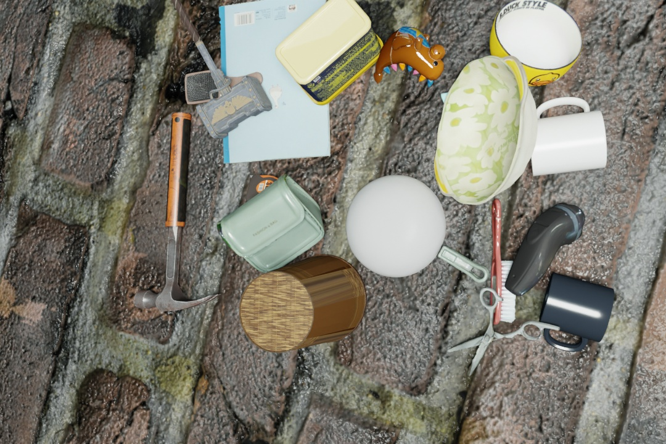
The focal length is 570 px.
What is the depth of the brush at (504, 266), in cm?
77.4
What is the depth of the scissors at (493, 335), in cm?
75.0
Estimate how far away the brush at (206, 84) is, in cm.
88.2
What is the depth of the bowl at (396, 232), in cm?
80.7
